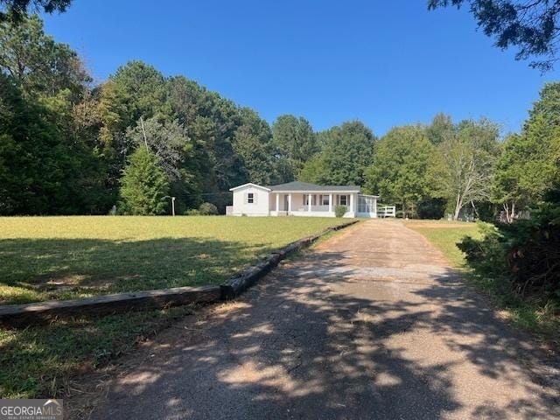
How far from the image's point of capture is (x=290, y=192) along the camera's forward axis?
126 ft

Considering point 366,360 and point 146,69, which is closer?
point 366,360

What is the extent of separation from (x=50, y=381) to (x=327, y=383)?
1.86 m

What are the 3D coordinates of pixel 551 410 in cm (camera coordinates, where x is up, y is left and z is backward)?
(-123, -166, -242)

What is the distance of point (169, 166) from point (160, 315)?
3138cm

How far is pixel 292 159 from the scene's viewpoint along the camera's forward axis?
6631 centimetres

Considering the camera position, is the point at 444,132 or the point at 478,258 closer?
the point at 478,258

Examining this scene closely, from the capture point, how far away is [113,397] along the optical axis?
251 cm

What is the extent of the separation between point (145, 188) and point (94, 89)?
10.6 metres

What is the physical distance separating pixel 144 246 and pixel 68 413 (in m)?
6.97

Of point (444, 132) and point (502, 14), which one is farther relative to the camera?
point (444, 132)

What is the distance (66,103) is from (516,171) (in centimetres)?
3467

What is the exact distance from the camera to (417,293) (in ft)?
18.1

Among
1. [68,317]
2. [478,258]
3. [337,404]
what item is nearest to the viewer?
[337,404]

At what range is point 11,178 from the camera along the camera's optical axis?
75.4ft

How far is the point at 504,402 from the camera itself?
8.29 feet

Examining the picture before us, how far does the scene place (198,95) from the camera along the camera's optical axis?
55625mm

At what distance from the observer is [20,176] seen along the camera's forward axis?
23516 mm

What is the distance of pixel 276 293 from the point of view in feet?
17.4

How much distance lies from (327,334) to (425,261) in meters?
5.70

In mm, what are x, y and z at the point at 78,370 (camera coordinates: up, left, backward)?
(-1140, 1431, -2816)

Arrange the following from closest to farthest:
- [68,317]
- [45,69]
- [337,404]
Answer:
[337,404], [68,317], [45,69]

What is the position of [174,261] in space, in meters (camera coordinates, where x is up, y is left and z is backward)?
(-0.91, 1.87, -7.02)
